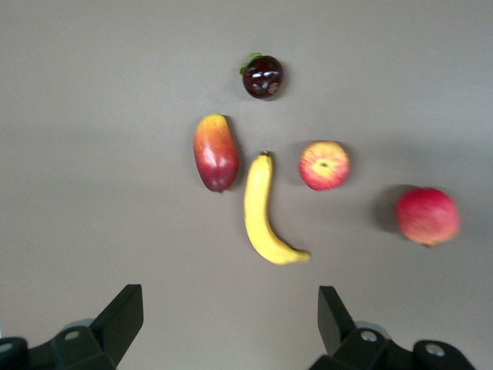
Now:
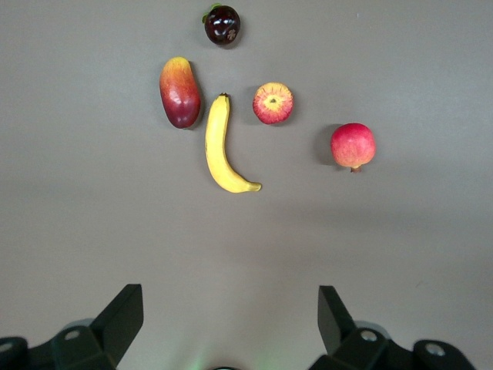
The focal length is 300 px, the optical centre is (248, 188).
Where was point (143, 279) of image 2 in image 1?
[178, 346]
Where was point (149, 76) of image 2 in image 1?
[183, 133]
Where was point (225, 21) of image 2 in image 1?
[265, 74]
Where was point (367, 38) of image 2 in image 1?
[444, 81]
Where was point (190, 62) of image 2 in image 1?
[227, 117]
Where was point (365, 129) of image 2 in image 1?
[443, 198]
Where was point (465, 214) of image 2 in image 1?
out of view
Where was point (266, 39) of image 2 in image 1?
[314, 88]
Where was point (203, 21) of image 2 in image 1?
[241, 73]
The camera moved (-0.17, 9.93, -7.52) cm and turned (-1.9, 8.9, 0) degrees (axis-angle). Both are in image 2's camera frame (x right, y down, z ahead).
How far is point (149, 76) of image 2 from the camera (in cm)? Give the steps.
Match in image 1: (183, 133)
Lens distortion: small
Without the rotation = (183, 133) rotated by (1.9, -8.9, 0) degrees = (131, 120)
Disparity in y = 120 - 76 = 44 px
Pixels from centre = 120 - 188 = -68 px
Depth = (focal length × move down - pixels from centre × move ahead) / disparity = (300 × 9.93 - (-68) × (-7.52)) / 44 = (2979 - 511.36) / 44 = 2467.64 / 44 = 56.1 cm
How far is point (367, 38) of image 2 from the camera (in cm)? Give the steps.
Match in image 1: (444, 81)
Lens distortion: small
Without the rotation = (444, 81) rotated by (1.9, -8.9, 0) degrees = (385, 79)
Disparity in y = 79 - 38 = 41 px
Pixels from centre = 79 - 188 = -109 px
Depth = (focal length × move down - pixels from centre × move ahead) / disparity = (300 × 9.93 - (-109) × (-7.52)) / 41 = (2979 - 819.68) / 41 = 2159.32 / 41 = 52.7 cm
